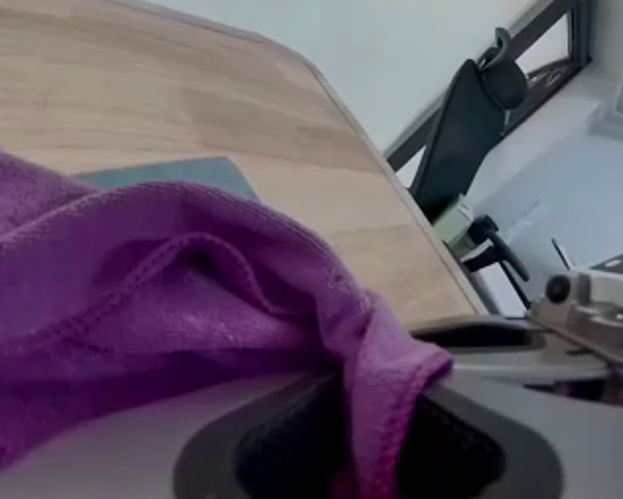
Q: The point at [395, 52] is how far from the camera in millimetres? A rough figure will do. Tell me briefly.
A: Roughly 944 millimeters from the viewpoint.
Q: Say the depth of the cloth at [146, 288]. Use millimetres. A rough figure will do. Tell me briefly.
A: That's 102 millimeters.
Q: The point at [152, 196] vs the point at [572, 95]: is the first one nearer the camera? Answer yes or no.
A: yes
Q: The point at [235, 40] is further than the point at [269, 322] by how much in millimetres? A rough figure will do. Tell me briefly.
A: My estimate is 240 millimeters.
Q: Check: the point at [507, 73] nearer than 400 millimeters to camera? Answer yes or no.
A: no
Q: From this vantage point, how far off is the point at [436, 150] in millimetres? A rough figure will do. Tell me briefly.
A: About 717 millimeters from the camera.
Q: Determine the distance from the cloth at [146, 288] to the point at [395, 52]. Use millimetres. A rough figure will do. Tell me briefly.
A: Roughly 1190 millimeters.
